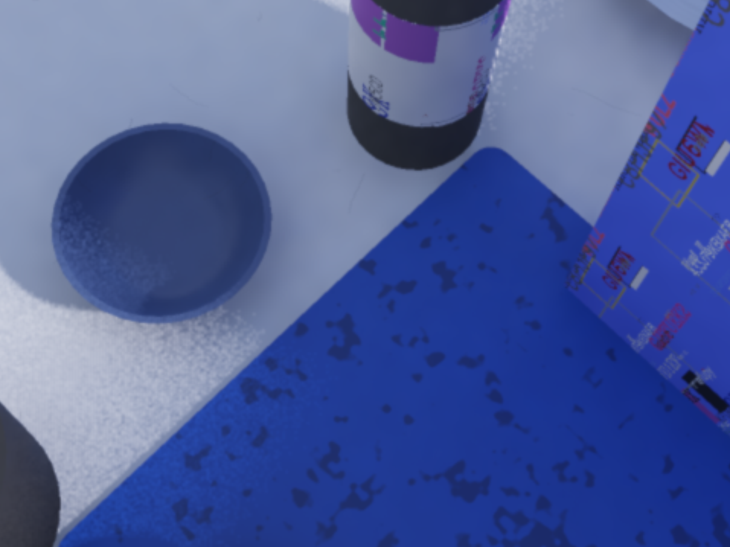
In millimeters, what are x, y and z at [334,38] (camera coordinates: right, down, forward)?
(-14, -106, 553)

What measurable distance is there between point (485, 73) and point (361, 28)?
0.182 ft

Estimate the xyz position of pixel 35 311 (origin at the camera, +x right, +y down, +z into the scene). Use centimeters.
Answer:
(-13.5, 1.6, 50.3)

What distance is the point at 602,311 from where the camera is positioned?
19.61 inches

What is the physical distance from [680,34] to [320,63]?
166mm

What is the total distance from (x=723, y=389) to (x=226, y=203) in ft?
0.701

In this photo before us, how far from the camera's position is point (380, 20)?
1.418 feet

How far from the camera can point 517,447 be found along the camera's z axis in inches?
19.11

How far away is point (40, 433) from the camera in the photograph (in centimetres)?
48.5

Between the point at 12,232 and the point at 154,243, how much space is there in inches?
2.38

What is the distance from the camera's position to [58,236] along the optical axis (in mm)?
488

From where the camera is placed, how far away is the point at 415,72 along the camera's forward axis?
45.3 cm

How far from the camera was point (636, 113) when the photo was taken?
1.782 ft

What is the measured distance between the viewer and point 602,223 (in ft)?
1.456

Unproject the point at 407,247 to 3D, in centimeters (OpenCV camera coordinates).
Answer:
(1.8, -1.1, 51.5)

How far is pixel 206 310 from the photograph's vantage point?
0.479 metres
